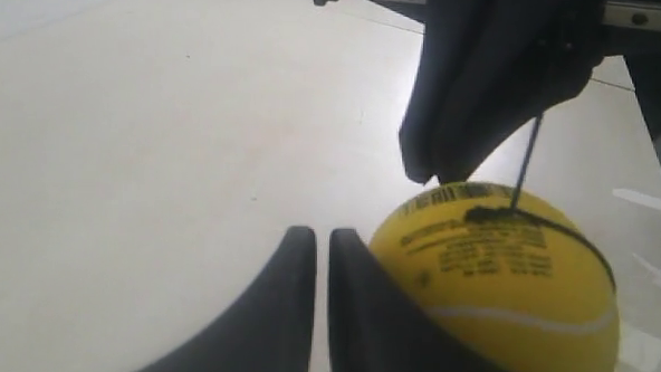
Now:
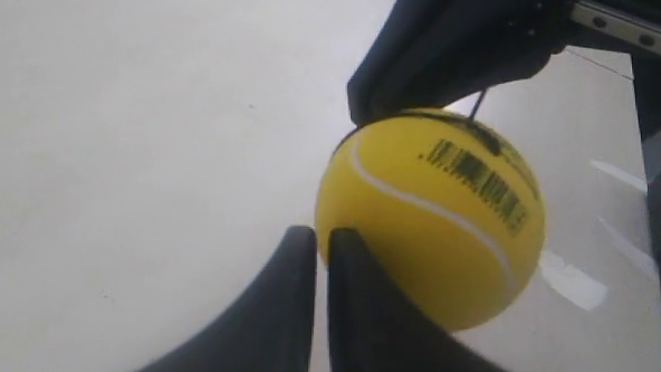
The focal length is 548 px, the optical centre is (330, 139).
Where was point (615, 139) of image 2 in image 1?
[631, 159]
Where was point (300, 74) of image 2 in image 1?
[297, 154]
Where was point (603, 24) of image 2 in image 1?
moved
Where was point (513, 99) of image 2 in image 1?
[518, 136]
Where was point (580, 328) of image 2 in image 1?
out of view
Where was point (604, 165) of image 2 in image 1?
[627, 192]
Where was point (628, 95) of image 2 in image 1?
[632, 107]
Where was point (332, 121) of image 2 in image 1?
[337, 201]
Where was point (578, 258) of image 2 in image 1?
[625, 309]
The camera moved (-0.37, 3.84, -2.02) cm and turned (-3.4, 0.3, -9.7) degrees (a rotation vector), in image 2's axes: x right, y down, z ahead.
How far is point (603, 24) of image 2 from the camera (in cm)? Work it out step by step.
Match in image 1: it moved, so can't triangulate
Depth by eye ~ 17.6 cm
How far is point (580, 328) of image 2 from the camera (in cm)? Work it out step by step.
Match in image 1: out of view, so can't triangulate
Depth by eye ~ 35.7 cm
